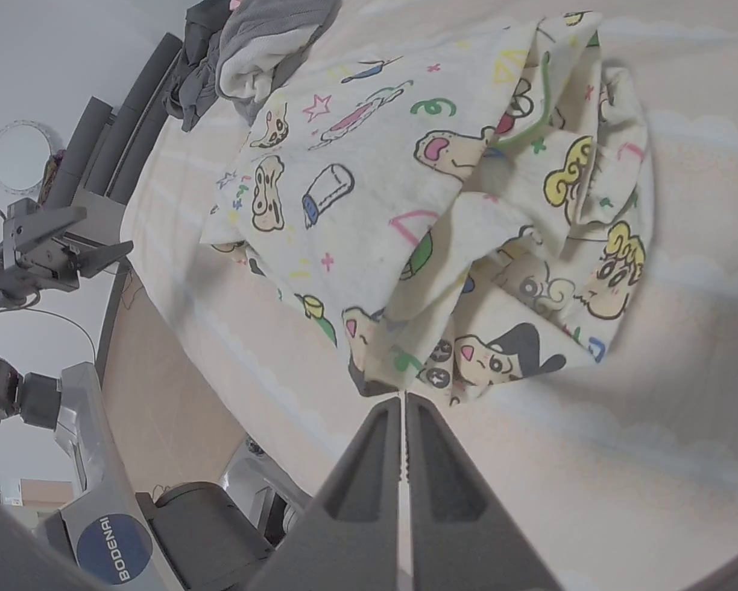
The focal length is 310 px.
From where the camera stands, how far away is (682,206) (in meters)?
0.098

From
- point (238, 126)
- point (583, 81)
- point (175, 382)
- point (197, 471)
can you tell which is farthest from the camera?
point (175, 382)

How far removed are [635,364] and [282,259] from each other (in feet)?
0.587

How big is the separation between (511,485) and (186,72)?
0.798 m

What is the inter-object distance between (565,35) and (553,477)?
20.3 cm

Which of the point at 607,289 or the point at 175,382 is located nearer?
the point at 607,289

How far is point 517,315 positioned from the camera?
4.74 inches

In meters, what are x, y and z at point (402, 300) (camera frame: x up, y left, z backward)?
(-0.002, -0.012, -0.113)

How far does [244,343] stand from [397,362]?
0.645 feet

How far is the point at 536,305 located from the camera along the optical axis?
0.121 metres

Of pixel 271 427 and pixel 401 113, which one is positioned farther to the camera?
pixel 271 427

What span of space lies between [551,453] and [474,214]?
0.368 ft

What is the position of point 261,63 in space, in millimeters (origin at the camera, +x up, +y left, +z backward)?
(277, 139, -308)

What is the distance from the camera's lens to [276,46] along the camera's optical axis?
300 millimetres

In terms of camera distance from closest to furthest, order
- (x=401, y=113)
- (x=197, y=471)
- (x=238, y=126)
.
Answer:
(x=401, y=113)
(x=238, y=126)
(x=197, y=471)

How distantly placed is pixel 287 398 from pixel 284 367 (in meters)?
0.023

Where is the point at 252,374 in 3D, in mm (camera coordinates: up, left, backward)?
(-67, 96, -255)

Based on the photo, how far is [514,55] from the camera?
0.112 m

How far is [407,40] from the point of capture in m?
0.218

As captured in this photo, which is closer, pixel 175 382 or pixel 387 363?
pixel 387 363

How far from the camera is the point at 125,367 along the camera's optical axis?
178.7 cm

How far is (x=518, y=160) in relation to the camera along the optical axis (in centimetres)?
12.2

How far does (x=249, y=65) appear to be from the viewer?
303 millimetres
